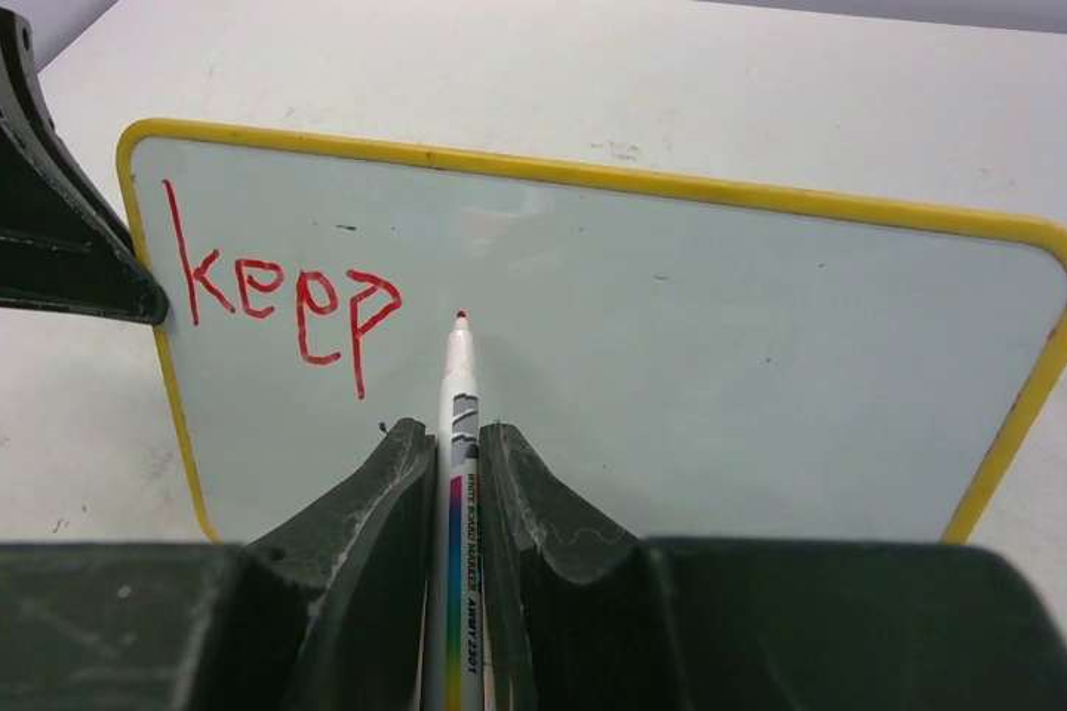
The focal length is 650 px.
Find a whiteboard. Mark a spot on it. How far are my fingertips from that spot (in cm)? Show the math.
Where the fingertips would meet: pixel (454, 434), depth ~ 14.9 cm
Whiteboard: pixel (771, 354), depth ~ 18.5 cm
Forward = object depth - fingertip depth = 18.5 - 14.9 = 3.6 cm
Right of the fingertips ~ 9.1 cm
Down from the fingertips ~ -1.8 cm
Distance = sqrt(forward**2 + right**2 + down**2) = sqrt(3.6**2 + 9.1**2 + (-1.8)**2) = 10.0 cm
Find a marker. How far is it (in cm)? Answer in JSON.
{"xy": [452, 603], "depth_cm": 11.0}
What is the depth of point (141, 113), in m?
0.589
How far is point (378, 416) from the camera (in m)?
0.251
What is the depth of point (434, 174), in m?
0.195
